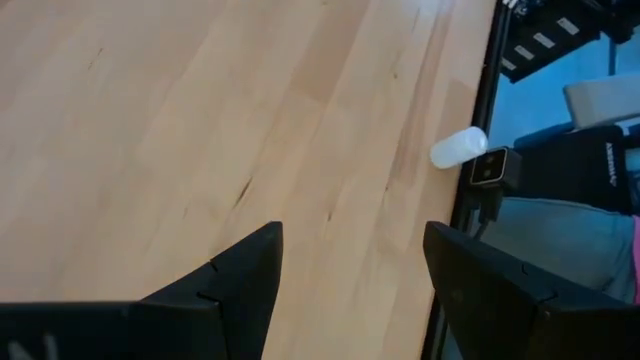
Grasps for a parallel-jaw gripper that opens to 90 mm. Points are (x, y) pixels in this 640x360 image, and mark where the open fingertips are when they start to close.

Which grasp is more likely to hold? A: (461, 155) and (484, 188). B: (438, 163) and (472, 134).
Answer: B

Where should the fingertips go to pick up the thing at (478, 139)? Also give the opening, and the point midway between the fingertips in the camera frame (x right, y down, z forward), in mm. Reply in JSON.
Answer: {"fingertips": [[446, 127], [466, 170]], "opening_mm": 54, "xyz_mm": [153, -39, 368]}

